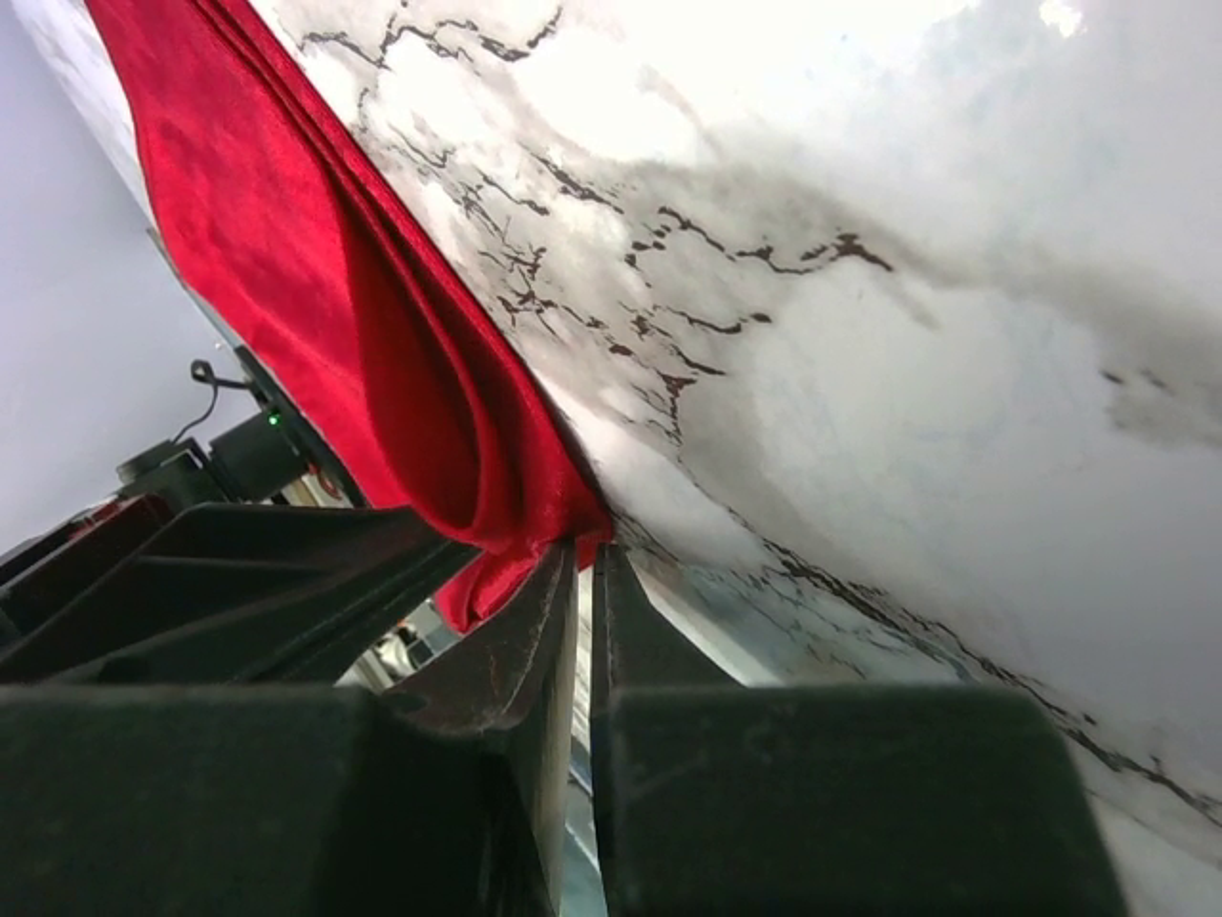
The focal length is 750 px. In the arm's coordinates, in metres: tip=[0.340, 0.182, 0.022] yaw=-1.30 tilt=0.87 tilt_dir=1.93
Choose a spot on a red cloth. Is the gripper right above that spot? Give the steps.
Red cloth: at (281, 224)
Spot straight below the gripper: (600, 550)
Error right in the picture ~ -0.135 m
Error up in the picture ~ 0.004 m
Picture right, in the arm's axes = (cos(yaw), sin(yaw)) = (cos(-1.30), sin(-1.30)) = (0.267, -0.964)
Picture up, in the arm's axes = (-sin(yaw), cos(yaw)) = (0.964, 0.267)
Move = error right * picture right + error up * picture up = -0.135 * (0.267, -0.964) + 0.004 * (0.964, 0.267) = (-0.032, 0.131) m
Target = tip + move = (0.340, 0.182) + (-0.032, 0.131) = (0.308, 0.313) m
Length of the move = sqrt((-0.032)**2 + 0.131**2) = 0.135 m
Lined up (within 0.02 m)? 0.135 >= 0.02, so no
